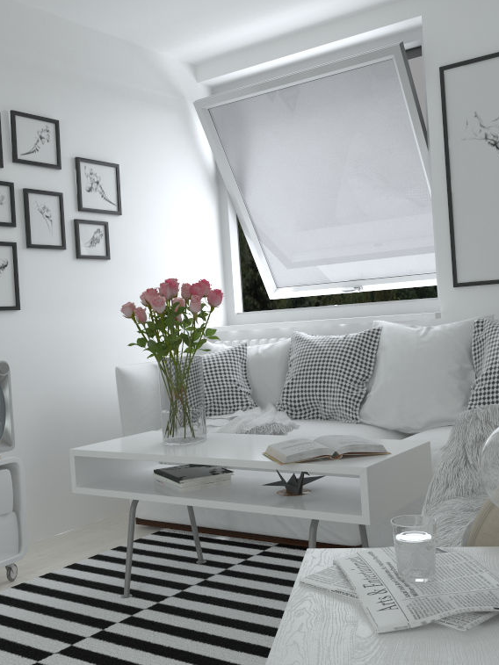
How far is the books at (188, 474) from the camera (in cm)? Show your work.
Endpoints: (155, 479), (231, 470)
Physical size: about 27.5 cm
Size in pixels = sqrt((231 - 155)^2 + (479 - 470)^2) = 77 px
Focal length: about 780 px
Distance from the camera = focal length * physical size / size in pixels = 780 * 27.5 / 77 = 278.6 cm
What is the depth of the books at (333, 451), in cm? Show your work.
Endpoints: (264, 455), (382, 444)
Physical size: about 36.4 cm
Size in pixels = sqrt((382 - 264)^2 + (455 - 444)^2) = 119 px
Distance from the camera = focal length * physical size / size in pixels = 780 * 36.4 / 119 = 238.6 cm
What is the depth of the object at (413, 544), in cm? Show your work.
Endpoints: (412, 515), (414, 581)
Physical size: about 10.0 cm
Size in pixels = sqrt((414 - 412)^2 + (581 - 515)^2) = 66 px
Distance from the camera = focal length * physical size / size in pixels = 780 * 10.0 / 66 = 118.2 cm
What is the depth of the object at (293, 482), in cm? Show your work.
Endpoints: (264, 484), (323, 476)
Physical size: about 19.5 cm
Size in pixels = sqrt((323 - 264)^2 + (484 - 476)^2) = 60 px
Distance from the camera = focal length * physical size / size in pixels = 780 * 19.5 / 60 = 253.5 cm
